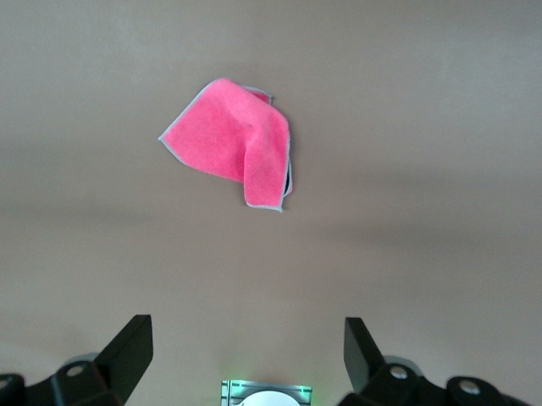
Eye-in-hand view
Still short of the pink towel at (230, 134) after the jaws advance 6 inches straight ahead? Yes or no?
yes
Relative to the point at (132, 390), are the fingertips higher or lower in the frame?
higher
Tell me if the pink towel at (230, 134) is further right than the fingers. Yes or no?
no
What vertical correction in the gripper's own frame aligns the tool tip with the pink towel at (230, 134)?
5.1 inches up
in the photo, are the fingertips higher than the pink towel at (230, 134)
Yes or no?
no
